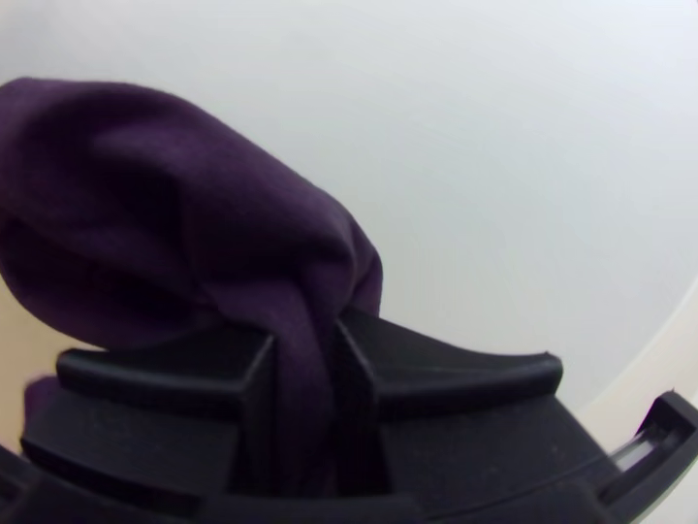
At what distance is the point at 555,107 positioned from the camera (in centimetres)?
32.7

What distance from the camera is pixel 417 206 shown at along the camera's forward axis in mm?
376

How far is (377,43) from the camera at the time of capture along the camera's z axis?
296 millimetres

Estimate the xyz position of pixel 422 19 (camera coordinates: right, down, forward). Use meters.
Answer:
(0.088, -0.256, 0.285)

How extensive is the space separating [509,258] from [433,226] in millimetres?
123

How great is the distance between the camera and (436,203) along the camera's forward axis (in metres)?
0.38

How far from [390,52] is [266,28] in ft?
0.45

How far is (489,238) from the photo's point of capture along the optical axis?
39.6cm

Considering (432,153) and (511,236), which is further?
(511,236)

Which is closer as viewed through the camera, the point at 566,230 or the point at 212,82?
the point at 212,82

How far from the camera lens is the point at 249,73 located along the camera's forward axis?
30.4 cm

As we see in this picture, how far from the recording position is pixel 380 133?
33.9cm

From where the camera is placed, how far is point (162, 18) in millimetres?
262

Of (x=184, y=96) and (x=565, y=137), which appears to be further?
(x=565, y=137)

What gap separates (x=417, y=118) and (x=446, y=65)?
0.07 meters

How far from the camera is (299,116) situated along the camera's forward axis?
0.33 m

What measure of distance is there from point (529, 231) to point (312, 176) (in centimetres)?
28.9

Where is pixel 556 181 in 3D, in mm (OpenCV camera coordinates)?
(277, -94, 367)

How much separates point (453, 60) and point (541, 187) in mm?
193

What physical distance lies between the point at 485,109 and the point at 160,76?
38.0 centimetres

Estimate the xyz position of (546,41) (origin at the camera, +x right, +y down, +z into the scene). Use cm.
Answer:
(25.9, -26.0, 29.3)
